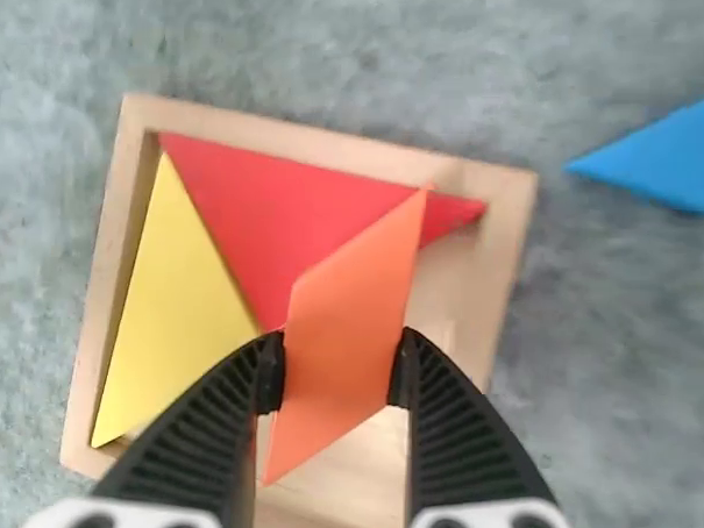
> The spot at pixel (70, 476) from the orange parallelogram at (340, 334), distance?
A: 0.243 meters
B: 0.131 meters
B
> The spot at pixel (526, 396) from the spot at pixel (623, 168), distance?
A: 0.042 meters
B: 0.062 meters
B
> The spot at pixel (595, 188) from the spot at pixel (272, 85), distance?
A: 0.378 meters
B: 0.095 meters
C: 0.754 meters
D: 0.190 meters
B
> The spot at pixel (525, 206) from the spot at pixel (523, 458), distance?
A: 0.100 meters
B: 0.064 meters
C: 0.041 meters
B
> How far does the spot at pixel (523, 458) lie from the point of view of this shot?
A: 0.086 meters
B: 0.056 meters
A
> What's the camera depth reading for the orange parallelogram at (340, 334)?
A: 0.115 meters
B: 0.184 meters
A
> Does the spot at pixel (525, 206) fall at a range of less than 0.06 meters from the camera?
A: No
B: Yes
A
